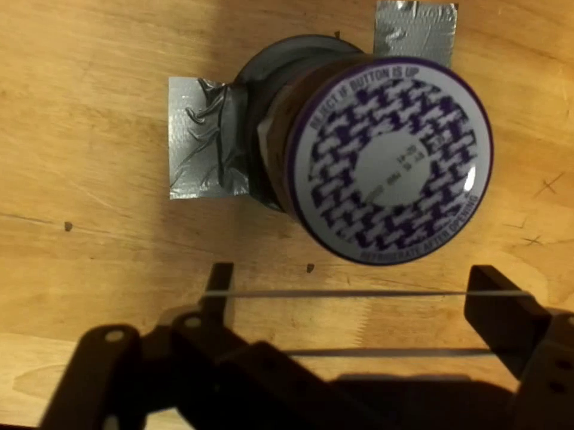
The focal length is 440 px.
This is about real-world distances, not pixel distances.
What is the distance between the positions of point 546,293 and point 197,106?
0.881 feet

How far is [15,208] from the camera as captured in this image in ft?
0.81

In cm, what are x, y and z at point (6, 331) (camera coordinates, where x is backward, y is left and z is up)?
(-26.8, 17.5, -7.3)

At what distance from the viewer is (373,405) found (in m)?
0.09

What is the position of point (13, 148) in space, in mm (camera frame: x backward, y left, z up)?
(-238, 152, 37)

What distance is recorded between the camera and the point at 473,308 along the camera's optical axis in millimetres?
159

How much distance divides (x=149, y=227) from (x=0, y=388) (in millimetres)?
148

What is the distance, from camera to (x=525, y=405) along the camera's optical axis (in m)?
0.08

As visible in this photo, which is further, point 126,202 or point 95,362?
point 126,202

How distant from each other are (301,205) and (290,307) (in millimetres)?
168

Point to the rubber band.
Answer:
[346, 293]

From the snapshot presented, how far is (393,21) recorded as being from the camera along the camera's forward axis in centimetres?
24.8

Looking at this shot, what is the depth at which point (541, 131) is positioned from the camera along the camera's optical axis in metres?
0.28

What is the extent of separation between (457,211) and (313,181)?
4.9 centimetres

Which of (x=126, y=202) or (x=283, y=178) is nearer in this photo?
(x=283, y=178)

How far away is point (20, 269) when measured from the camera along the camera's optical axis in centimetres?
25.7

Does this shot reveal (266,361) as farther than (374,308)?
No

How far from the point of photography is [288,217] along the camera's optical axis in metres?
0.27
